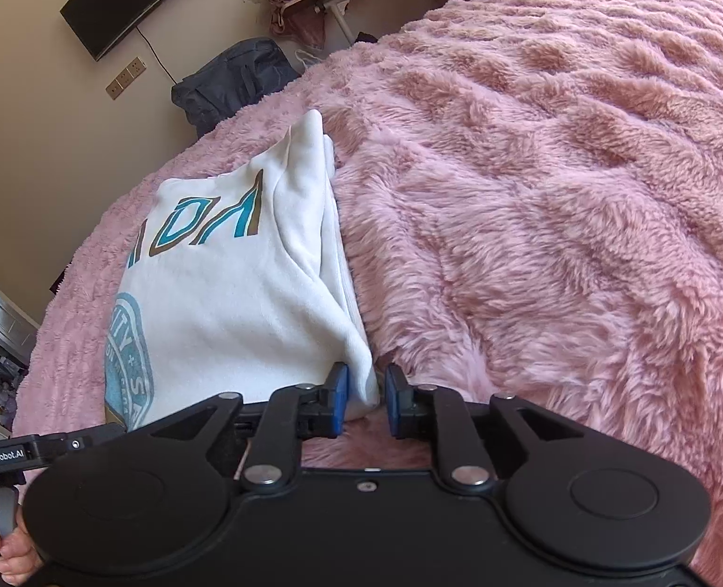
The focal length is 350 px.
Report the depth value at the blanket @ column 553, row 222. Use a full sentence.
The distance from the camera to the blanket @ column 553, row 222 is 148 mm.
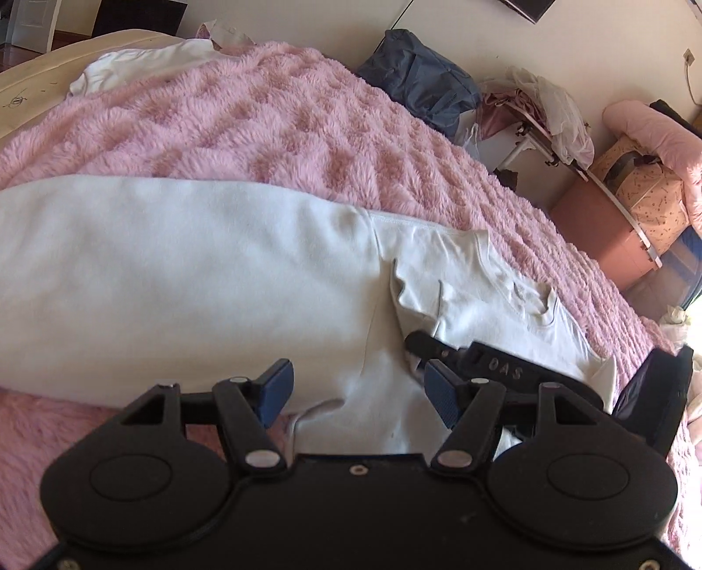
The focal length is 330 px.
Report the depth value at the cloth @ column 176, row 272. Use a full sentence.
The distance from the camera to the cloth @ column 176, row 272 is 187 mm.
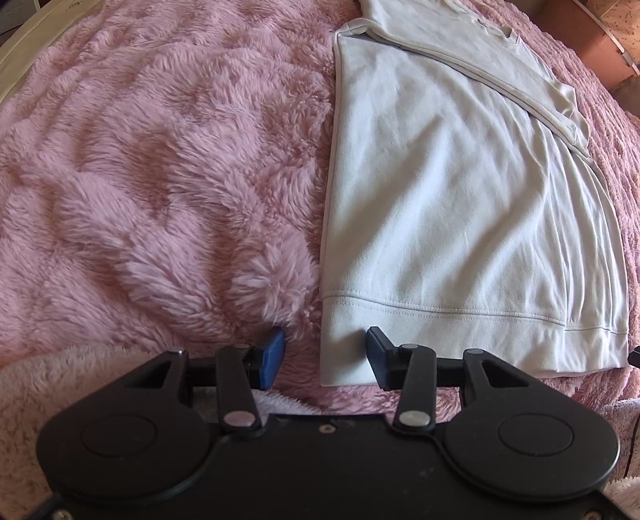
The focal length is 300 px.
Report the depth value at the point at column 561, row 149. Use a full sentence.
The distance from the camera to the point at column 561, row 149 is 308 mm.
